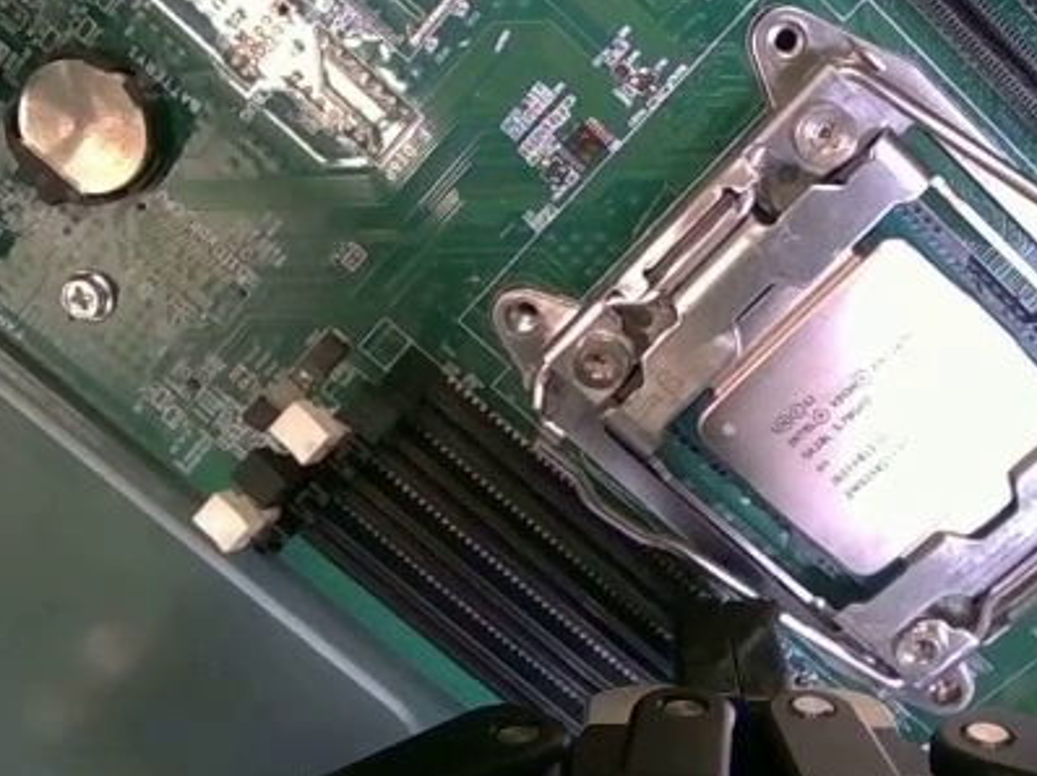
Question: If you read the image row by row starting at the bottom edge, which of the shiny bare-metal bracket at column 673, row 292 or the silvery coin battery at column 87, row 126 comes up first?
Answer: the shiny bare-metal bracket

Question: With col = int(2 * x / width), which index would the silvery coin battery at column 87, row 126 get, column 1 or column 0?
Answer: column 0

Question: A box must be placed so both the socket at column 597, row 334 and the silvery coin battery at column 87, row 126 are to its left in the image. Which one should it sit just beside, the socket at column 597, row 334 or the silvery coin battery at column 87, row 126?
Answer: the socket

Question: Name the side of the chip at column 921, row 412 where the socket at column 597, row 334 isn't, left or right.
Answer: right

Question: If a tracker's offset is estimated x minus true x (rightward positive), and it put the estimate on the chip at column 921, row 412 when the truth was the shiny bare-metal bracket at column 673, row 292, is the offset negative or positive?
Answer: positive

